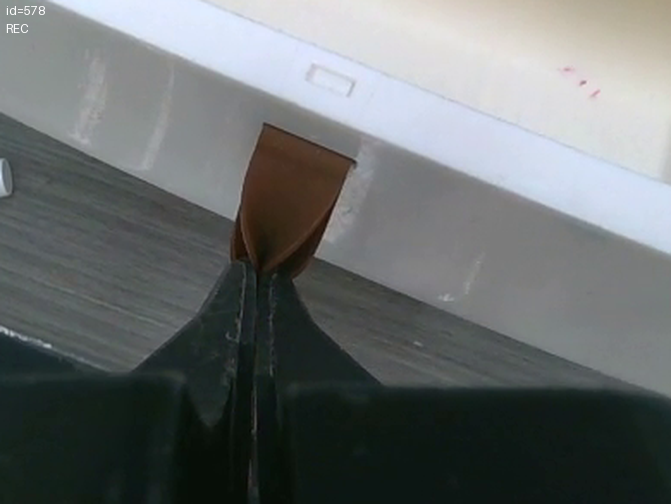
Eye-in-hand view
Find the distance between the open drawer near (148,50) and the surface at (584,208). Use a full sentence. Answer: A string stretched from the open drawer near (148,50) to the surface at (584,208) would measure 8.3 centimetres.
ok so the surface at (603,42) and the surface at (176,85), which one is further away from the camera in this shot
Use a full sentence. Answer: Of the surface at (603,42) and the surface at (176,85), the more distant from the viewpoint is the surface at (603,42).
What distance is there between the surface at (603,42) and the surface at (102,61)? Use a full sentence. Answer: In the real scene, the surface at (603,42) and the surface at (102,61) are separated by 15.7 centimetres, point to point.
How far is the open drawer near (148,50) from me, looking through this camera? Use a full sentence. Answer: Judging by eye, the open drawer near (148,50) is 12.1 centimetres from the camera.
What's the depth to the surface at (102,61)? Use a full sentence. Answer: Relative to the camera, the surface at (102,61) sits at a depth of 13.2 centimetres.
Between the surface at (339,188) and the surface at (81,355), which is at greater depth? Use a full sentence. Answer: When the surface at (339,188) and the surface at (81,355) are compared by camera distance, the farther is the surface at (81,355).
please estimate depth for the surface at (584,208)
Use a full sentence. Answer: Relative to the camera, the surface at (584,208) sits at a depth of 12.1 centimetres.
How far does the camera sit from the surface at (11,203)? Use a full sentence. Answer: Judging by eye, the surface at (11,203) is 33.8 centimetres from the camera.
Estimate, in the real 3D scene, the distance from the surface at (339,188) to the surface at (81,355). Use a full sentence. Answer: The segment joining the surface at (339,188) and the surface at (81,355) has a length of 23.2 centimetres.
